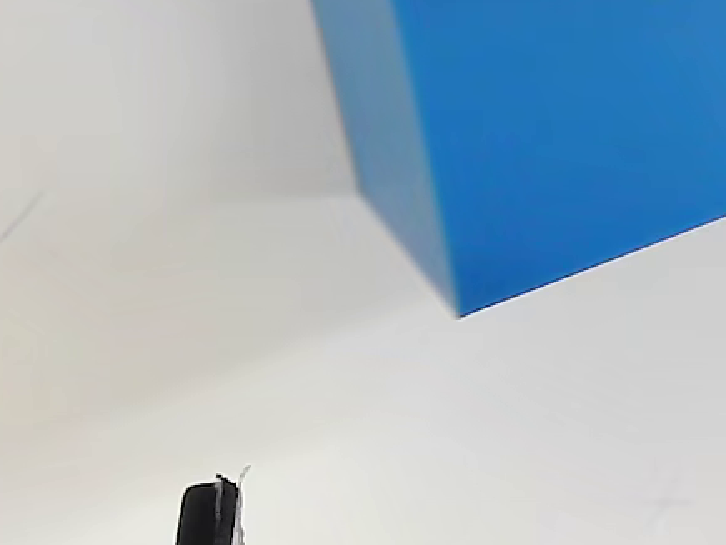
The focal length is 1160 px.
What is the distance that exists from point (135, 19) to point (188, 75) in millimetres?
14

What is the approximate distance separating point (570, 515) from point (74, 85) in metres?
0.143

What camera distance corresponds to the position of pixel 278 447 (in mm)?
222

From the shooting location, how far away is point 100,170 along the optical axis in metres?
0.192

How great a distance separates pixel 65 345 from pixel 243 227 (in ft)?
0.128

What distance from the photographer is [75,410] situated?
20.8 cm

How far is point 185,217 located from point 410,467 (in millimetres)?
72

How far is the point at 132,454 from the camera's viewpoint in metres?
0.214

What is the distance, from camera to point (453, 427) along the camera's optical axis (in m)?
0.232

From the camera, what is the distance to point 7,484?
0.688 ft

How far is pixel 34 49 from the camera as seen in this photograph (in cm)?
18.1

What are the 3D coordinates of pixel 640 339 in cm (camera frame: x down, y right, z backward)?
(1.4, 5.8, -23.6)

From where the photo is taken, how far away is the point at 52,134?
0.187 m

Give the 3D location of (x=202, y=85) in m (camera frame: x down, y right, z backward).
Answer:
(-0.032, -0.027, -0.192)

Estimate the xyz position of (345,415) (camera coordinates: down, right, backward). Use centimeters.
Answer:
(2.8, -0.3, -22.4)

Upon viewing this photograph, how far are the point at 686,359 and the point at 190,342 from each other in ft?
0.353

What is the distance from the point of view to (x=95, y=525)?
21.8cm

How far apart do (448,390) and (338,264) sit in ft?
0.121
